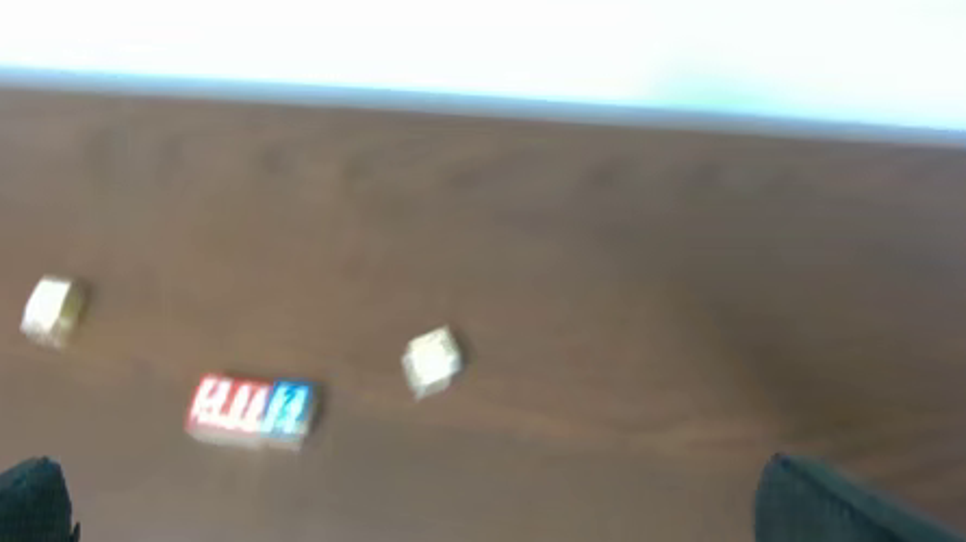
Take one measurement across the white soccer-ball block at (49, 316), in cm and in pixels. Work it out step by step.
Real span ≈ 6.2 cm
Edges: (41, 342), (63, 278)
Span in the image = √((63 − 41)² + (342 − 278)²) = 68 px
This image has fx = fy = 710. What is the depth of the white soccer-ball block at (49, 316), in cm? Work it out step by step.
Depth = focal length × real span / span in the image = 710 × 6.2 / 68 = 64.7 cm
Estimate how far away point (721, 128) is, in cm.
68.4
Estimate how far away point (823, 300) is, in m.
0.57
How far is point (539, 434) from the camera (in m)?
0.54
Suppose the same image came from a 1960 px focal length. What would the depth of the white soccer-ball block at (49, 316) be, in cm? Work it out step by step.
Depth = focal length × real span / span in the image = 1960 × 6.2 / 68 = 178.7 cm
